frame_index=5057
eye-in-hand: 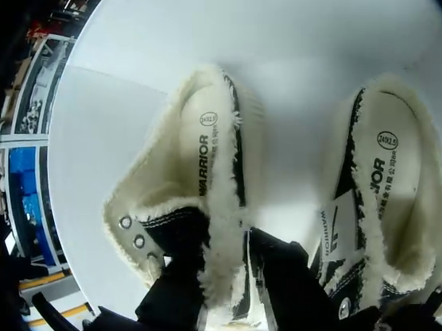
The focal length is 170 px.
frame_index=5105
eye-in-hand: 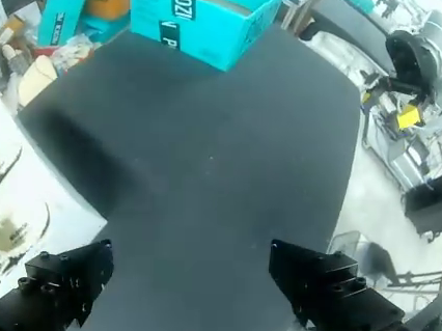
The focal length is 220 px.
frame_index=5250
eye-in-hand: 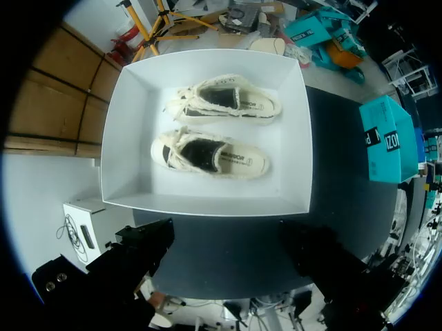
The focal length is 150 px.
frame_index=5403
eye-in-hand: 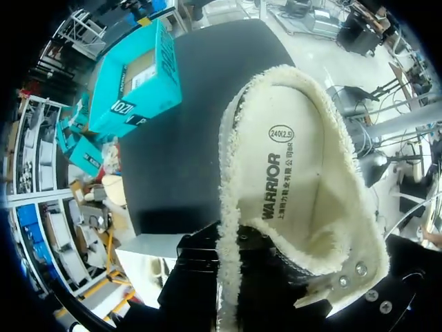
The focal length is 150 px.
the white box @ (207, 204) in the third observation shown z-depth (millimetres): 272
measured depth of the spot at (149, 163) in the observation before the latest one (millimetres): 342
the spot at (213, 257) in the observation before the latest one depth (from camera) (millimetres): 347
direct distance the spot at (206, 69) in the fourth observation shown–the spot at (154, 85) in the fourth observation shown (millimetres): 202
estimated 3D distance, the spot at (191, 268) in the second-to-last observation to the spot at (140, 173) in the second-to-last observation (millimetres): 306
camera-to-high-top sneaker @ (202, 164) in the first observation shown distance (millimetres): 137
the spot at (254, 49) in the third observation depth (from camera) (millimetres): 891
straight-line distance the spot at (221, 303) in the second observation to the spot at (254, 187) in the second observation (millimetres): 205
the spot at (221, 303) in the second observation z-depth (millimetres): 296
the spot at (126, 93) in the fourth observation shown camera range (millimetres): 439
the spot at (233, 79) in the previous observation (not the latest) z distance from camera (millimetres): 252
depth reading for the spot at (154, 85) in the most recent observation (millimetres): 276
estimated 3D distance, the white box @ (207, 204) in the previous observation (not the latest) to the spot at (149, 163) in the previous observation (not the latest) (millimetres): 197
